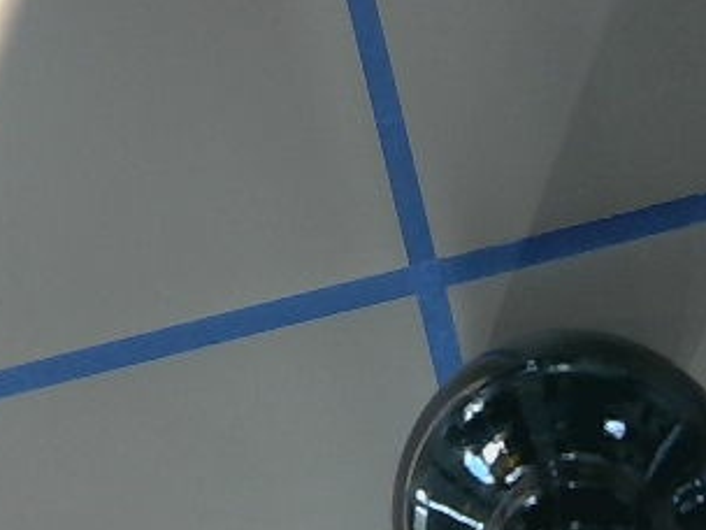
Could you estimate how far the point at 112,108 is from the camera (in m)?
0.397

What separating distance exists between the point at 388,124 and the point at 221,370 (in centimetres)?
10.4

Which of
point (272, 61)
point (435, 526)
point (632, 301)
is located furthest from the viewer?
point (272, 61)

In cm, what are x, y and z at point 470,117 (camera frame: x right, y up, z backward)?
(4.0, 5.1, -36.7)

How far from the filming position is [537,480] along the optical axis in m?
0.175

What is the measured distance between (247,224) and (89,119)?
0.229ft

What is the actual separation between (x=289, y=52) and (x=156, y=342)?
0.369 ft

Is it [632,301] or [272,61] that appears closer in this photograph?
[632,301]

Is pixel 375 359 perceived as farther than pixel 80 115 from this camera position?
No

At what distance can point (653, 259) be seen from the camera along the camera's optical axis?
35.3 centimetres

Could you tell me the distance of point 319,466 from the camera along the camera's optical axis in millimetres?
379

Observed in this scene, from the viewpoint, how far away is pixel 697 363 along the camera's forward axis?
0.349 metres

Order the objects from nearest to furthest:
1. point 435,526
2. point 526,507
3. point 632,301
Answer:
point 526,507 < point 435,526 < point 632,301

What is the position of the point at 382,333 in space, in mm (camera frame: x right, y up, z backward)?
(10, -24, -374)

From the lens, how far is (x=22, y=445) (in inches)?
15.89

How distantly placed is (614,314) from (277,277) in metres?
0.118

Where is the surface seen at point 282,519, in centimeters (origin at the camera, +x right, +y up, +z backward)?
(-2.4, -8.7, -38.2)

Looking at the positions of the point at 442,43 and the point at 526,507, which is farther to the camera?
the point at 442,43

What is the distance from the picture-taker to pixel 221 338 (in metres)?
0.387

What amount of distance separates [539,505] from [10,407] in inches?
11.18

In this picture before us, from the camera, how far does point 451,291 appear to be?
36.9 cm

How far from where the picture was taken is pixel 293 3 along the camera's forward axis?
1.253 ft
